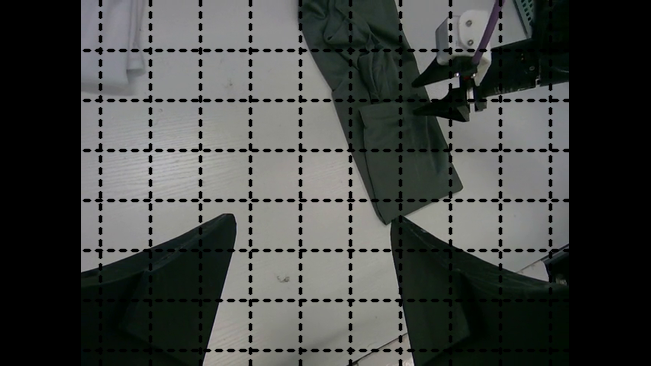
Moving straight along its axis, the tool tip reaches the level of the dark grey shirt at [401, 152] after 258 mm.
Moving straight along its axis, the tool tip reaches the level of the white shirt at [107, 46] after 252 mm.
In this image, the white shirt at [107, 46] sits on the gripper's left.
